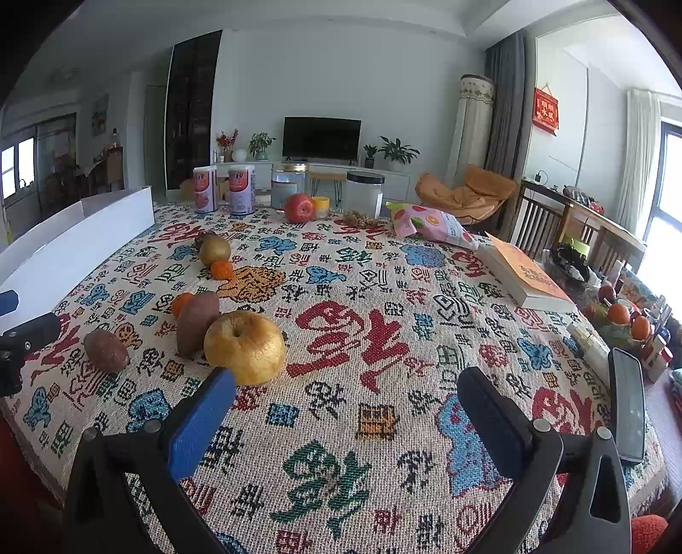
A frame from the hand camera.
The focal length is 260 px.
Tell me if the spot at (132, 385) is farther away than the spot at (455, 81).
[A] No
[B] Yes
[A]
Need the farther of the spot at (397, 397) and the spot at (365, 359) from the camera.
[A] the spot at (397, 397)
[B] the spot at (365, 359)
[B]
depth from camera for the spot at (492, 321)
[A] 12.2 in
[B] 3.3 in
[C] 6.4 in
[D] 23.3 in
[A]
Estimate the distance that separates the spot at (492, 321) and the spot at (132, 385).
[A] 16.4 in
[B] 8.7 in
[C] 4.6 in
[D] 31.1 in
[A]
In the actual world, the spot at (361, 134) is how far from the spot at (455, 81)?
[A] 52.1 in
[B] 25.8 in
[A]
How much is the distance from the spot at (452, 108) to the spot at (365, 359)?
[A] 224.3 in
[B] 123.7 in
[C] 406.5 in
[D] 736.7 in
[B]
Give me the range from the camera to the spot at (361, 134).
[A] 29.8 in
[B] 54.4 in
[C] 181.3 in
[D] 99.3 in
[D]
